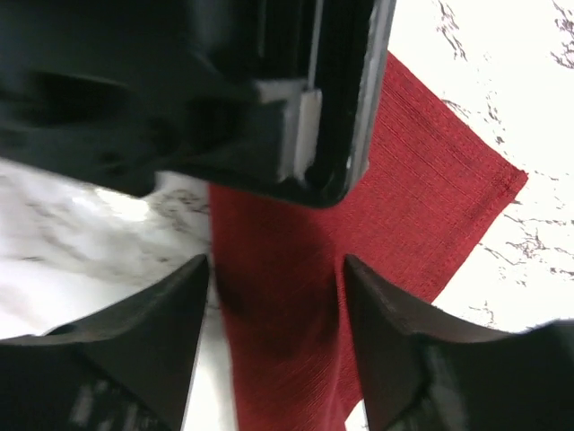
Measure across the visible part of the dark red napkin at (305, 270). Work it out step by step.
Real size ≈ 15.4 cm
Opposite edges: (233, 369), (434, 95)
Apparent size = √((434 − 233)² + (369 − 95)²) = 340 px
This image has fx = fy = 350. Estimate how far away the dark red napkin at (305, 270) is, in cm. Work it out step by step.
Distance = focal length × real size / apparent size = 350 × 15.4 / 340 = 15.9 cm
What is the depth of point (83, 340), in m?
0.064
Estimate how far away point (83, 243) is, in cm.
14.4
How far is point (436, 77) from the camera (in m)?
0.157
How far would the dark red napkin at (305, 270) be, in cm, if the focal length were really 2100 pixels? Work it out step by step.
Distance = focal length × real size / apparent size = 2100 × 15.4 / 340 = 95.1 cm
